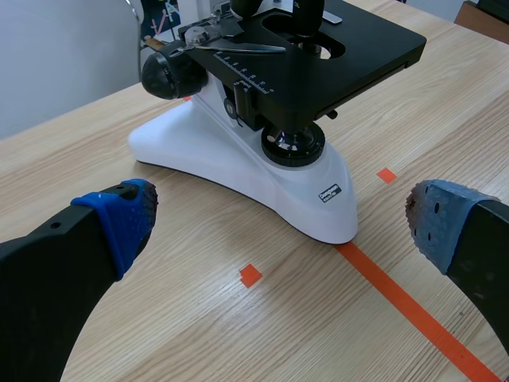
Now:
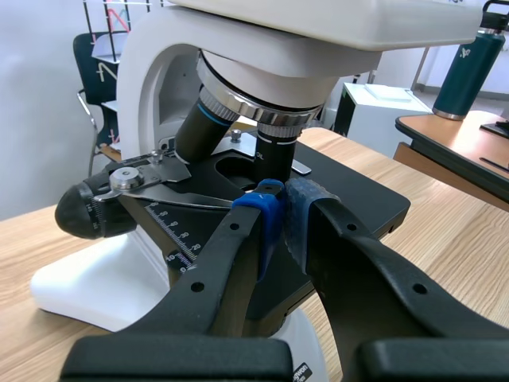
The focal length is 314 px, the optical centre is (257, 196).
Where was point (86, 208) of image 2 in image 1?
[163, 71]
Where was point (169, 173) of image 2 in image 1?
[226, 30]
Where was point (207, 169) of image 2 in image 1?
[256, 26]
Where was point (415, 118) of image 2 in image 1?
out of view
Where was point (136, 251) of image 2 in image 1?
[200, 112]
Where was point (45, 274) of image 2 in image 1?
[137, 133]
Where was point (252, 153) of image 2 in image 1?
[291, 9]
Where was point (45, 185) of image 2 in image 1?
[103, 84]
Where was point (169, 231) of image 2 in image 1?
[233, 68]
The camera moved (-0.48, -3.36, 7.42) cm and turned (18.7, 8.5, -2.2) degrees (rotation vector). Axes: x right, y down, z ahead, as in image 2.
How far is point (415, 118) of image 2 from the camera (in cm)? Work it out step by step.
Match in image 1: out of view, so can't triangulate
Depth by eye ~ 93.8 cm
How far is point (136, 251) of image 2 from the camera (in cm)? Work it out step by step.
Match in image 1: (200, 112)
Lens distortion: small
Without the rotation = (200, 112) rotated by (-18.7, -8.5, 2.2) degrees = (154, 212)
Disparity in y = 212 - 251 = -39 px
Pixels from centre = 212 - 196 = 16 px
Depth = (focal length * move down - pixels from centre * move ahead) / disparity = (314 * (-3.36) - 16 * 7.42) / (-39) = (-1055.04 - 118.72) / (-39) = -1173.76 / (-39) = 30.1 cm
